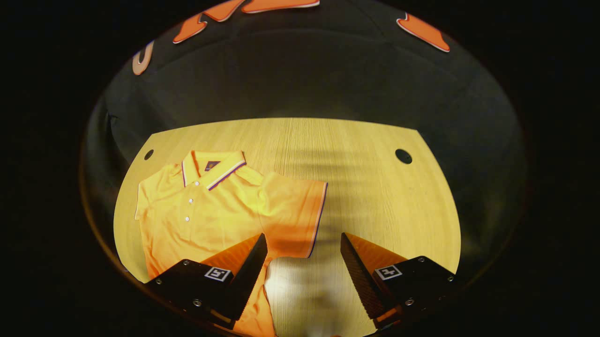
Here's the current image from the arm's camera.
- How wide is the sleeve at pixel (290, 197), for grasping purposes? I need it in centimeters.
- 10.4 centimeters or so.
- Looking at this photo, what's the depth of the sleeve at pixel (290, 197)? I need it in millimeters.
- The camera is 261 millimeters from the sleeve at pixel (290, 197).
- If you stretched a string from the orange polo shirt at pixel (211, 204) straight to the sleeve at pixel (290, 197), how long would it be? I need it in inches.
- I get 5.9 inches.
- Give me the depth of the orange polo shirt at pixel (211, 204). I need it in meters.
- About 0.240 meters.
